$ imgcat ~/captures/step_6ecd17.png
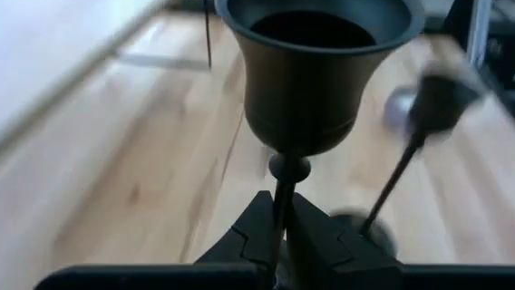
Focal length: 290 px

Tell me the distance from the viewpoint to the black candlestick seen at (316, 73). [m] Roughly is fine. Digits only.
0.07

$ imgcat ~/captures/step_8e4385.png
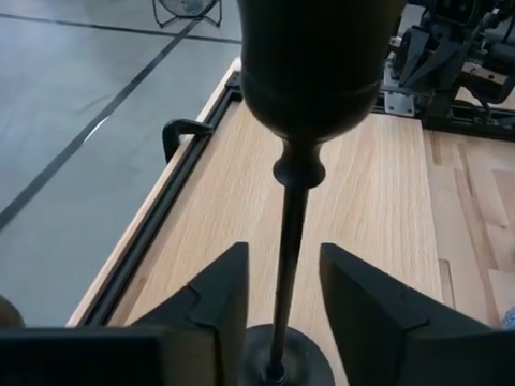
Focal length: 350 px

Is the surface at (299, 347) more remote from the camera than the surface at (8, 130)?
No

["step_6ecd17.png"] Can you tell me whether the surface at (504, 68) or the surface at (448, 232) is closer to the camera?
surface at (448, 232)

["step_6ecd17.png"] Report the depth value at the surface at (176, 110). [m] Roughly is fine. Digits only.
0.44

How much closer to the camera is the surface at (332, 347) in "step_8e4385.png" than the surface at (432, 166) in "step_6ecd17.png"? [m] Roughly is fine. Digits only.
0.16

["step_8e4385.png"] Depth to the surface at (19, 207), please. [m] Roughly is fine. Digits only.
1.66

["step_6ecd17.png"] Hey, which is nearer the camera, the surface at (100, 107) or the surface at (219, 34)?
surface at (100, 107)

